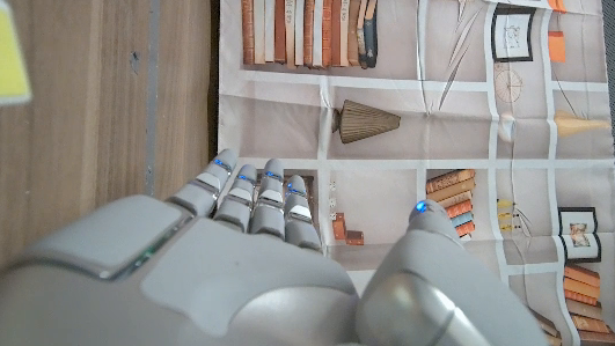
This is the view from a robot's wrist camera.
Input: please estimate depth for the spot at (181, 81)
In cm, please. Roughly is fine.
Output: 31
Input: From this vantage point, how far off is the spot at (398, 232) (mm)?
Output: 491
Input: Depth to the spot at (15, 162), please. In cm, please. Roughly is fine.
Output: 11
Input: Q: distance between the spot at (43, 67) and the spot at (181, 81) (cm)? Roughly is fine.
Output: 20
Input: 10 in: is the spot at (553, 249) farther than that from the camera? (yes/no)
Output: yes
